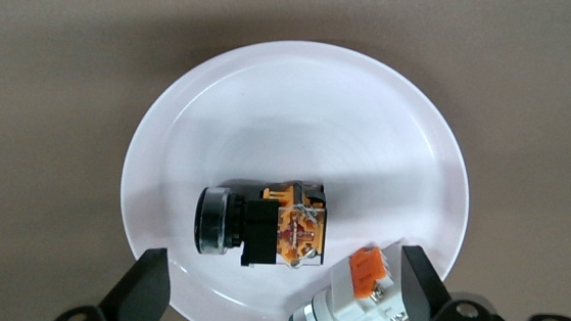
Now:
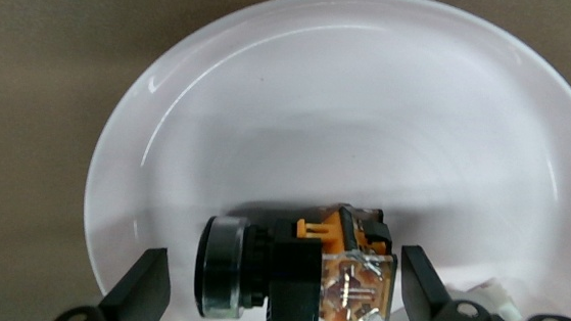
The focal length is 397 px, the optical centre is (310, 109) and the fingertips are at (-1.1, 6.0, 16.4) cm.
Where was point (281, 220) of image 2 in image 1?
[253, 190]
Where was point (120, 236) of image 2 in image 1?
[142, 203]
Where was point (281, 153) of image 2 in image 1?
[255, 144]
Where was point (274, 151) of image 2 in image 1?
[250, 142]
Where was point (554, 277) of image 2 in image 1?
[441, 233]
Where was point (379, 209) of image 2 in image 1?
[321, 184]
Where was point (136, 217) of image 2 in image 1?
[154, 189]
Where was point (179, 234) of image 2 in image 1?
[183, 200]
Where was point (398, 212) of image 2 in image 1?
[334, 185]
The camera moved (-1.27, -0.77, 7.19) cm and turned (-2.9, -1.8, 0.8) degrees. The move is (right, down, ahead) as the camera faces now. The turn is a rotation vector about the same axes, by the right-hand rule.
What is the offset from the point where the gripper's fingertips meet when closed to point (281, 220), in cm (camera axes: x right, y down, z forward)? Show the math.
In image 1: (253, 190)
Lens distortion: small
With the camera's turn undone = (253, 190) rotated by (2.9, 1.8, -0.8) degrees = (267, 170)
Parallax in y = 170 − 220 = -50 px
Pixels from centre = 170 − 109 = 61 px
Depth = (focal length × move down − pixels from centre × move ahead) / parallax = (397 × (-0.77) − 61 × 7.19) / (-50) = (-305.69 − 438.59) / (-50) = -744.28 / (-50) = 14.9 cm
Right of the camera = (x − centre x) × depth / focal length = (281 − 310) × 14.9 / 397 = -1.1 cm
Down from the camera = (y − centre y) × depth / focal length = (220 − 109) × 14.9 / 397 = 4.2 cm
Offset = (right, down, depth) − fingertips = (-1.1, 4.2, 14.9) − (-1.1, 6.0, 16.4) = (0.0, -1.8, -1.5) cm
Between the fingers? no
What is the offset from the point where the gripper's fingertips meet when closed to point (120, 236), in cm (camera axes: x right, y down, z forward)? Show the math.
In image 1: (142, 203)
Lens distortion: small
With the camera's turn undone = (142, 203) rotated by (2.9, 1.8, -0.8) degrees = (159, 183)
Parallax in y = 183 − 236 = -53 px
Pixels from centre = 183 − 109 = 74 px
Depth = (focal length × move down − pixels from centre × move ahead) / parallax = (397 × (-0.77) − 74 × 7.19) / (-53) = (-305.69 − 532.06) / (-53) = -837.75 / (-53) = 15.8 cm
Right of the camera = (x − centre x) × depth / focal length = (120 − 310) × 15.8 / 397 = -7.6 cm
Down from the camera = (y − centre y) × depth / focal length = (236 − 109) × 15.8 / 397 = 5.1 cm
Offset = (right, down, depth) − fingertips = (-7.6, 5.1, 15.8) − (-1.1, 6.0, 16.4) = (-6.5, -0.9, -0.6) cm
Between the fingers? no
